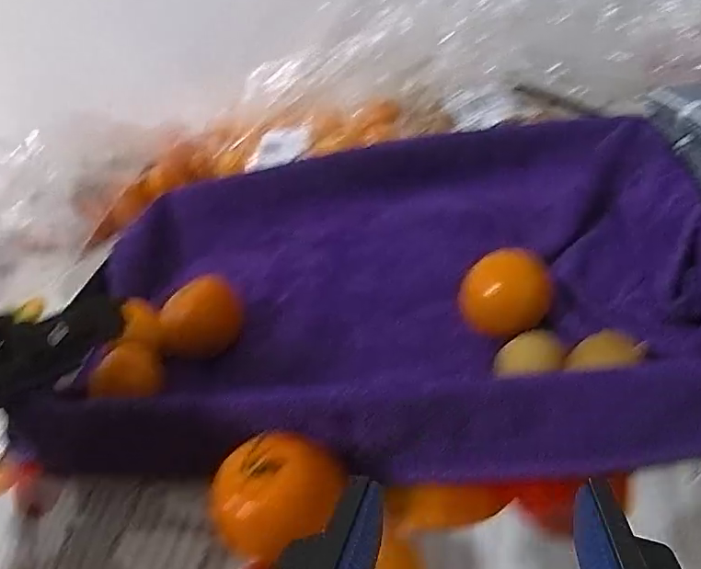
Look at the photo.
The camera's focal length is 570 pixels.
1. Find the distance between point [300, 242] and the camera.
From the viewpoint of this photo, point [300, 242] is 336mm away.
2. Between point [534, 175] and point [155, 186], which is further from where the shot was taken?
Comparing how far point [155, 186] and point [534, 175] are from the camera, the farther is point [155, 186].
3. For this image, is point [307, 217] less than 200mm away from the camera? True or false?
False
4. I'd like the distance from the camera to point [304, 437].
Along the camera's viewing axis, point [304, 437] is 176mm out.
5. How far is point [304, 437] from point [307, 217]?
A string stretched from point [304, 437] to point [307, 217] would measure 202mm.
6. Give the depth of point [410, 435] relative to the camera.
Relative to the camera, point [410, 435] sits at a depth of 167mm.
7. How far away does point [124, 59] sit from the point where this was shot?
The depth at point [124, 59] is 527mm.
